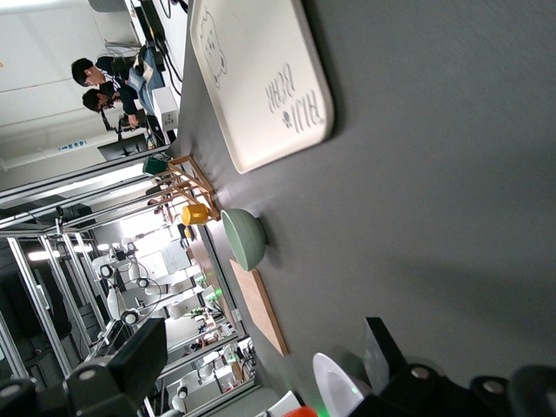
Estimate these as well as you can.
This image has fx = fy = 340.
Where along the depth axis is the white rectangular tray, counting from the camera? 39.2 cm
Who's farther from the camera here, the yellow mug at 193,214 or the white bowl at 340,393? The yellow mug
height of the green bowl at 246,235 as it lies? 5.6 cm
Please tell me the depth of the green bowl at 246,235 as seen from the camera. 61.9 cm
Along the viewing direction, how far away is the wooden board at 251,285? 92.5 cm
